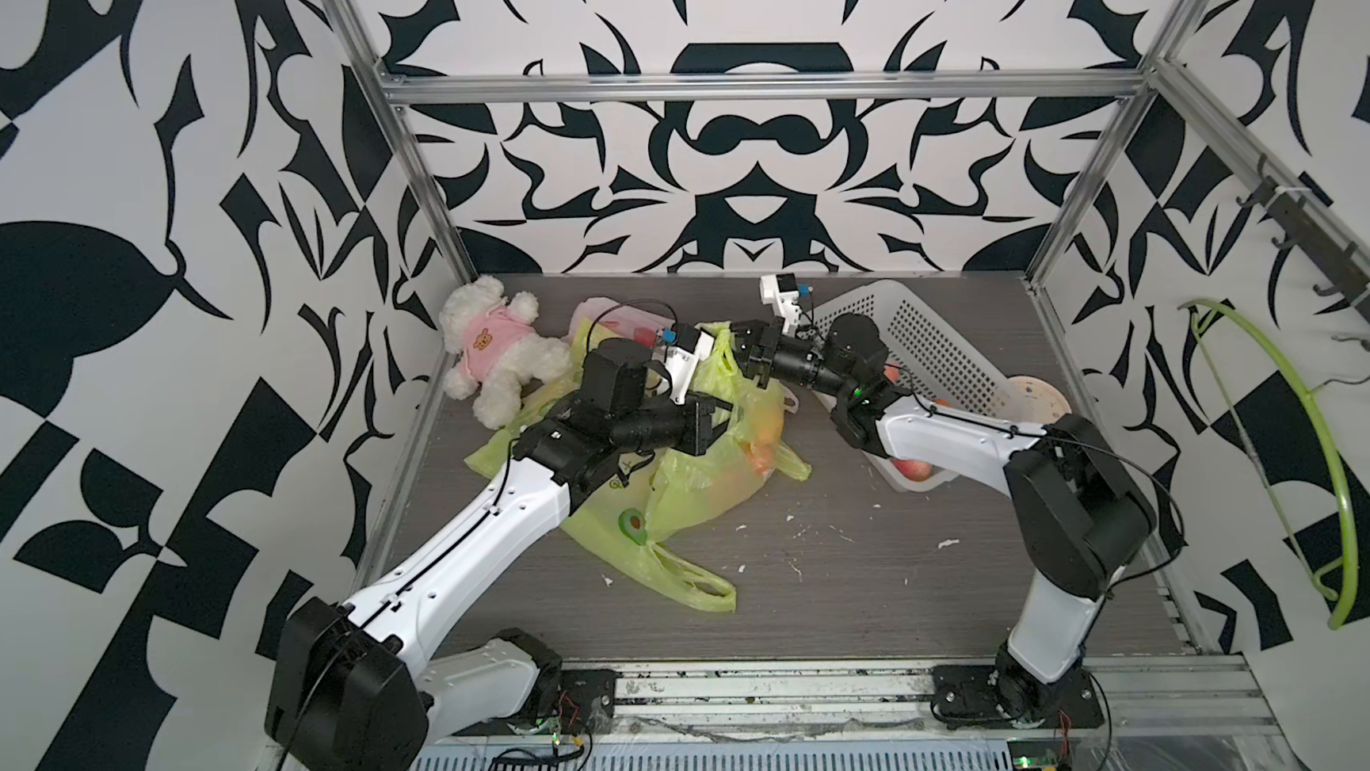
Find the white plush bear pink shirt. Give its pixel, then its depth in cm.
(498, 341), 100.4 cm
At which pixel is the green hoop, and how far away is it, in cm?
(1235, 316), 74.2 cm
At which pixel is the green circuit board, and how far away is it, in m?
(1036, 765), 0.715 m
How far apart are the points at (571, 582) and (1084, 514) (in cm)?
65.7
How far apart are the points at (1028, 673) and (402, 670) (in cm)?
61.0
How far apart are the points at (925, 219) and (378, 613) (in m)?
1.070
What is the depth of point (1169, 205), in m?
0.912
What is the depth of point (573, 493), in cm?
54.7
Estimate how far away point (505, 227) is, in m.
1.178
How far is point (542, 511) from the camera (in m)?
0.516
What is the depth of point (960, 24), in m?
0.891
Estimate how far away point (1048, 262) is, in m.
1.220
